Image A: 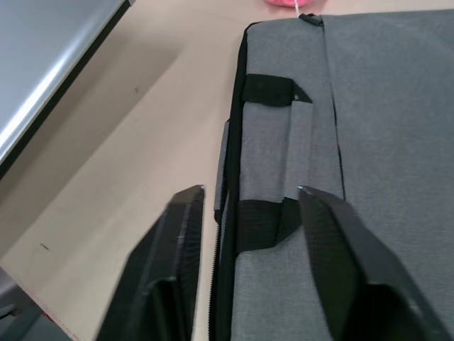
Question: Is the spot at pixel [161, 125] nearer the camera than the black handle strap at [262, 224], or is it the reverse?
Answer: The black handle strap at [262, 224]

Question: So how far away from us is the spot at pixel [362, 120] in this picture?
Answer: ~0.237 m

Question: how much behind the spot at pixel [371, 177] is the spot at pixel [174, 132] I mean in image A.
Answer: ~0.062 m

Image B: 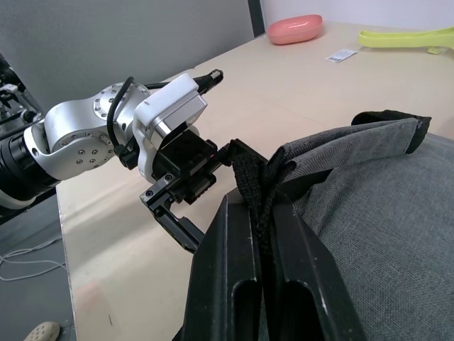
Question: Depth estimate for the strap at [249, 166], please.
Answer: ~0.084 m

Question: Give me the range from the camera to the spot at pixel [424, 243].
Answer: ~0.116 m

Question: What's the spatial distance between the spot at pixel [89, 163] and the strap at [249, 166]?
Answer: ~0.232 m

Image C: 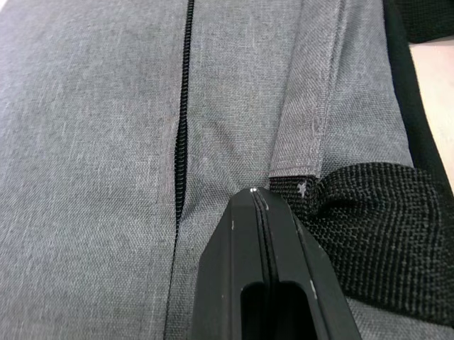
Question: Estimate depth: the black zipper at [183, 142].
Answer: ~0.107 m

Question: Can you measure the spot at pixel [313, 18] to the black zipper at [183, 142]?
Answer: ~0.071 m

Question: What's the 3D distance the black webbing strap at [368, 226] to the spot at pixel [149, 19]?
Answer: ~0.130 m

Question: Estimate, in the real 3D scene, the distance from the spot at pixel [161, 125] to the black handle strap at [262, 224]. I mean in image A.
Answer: ~0.146 m

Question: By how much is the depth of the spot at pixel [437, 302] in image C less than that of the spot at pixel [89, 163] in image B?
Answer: 0.201 m

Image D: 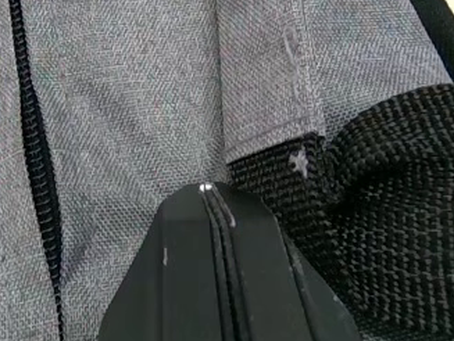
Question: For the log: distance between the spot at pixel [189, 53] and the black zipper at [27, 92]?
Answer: ~0.033 m

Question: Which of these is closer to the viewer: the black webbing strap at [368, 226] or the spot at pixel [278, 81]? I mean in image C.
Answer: The black webbing strap at [368, 226]

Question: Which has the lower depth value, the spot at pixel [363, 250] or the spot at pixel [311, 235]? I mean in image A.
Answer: The spot at pixel [363, 250]

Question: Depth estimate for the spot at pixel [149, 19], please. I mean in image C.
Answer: ~0.133 m

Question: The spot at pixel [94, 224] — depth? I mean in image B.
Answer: ~0.346 m

